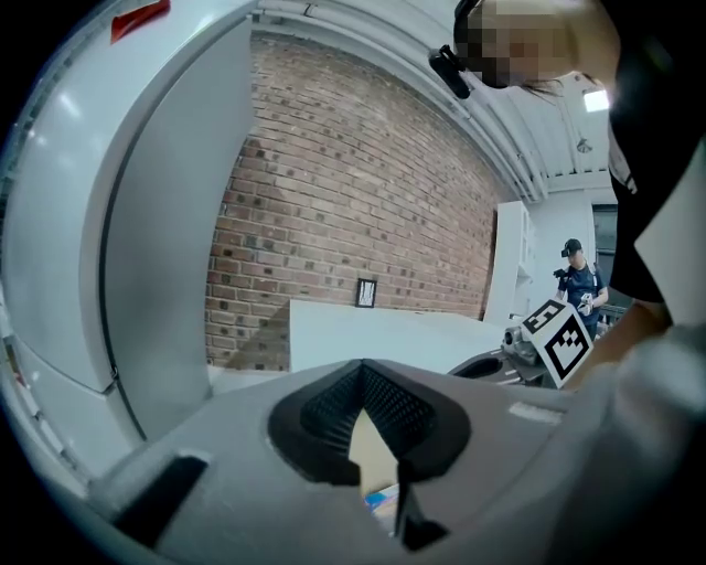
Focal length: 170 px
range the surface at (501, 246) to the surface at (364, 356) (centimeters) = 180.2
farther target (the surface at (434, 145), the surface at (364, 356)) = surface at (434, 145)
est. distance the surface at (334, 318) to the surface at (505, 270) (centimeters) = 167.2
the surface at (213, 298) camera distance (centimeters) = 59.6
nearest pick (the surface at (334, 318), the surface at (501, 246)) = surface at (334, 318)
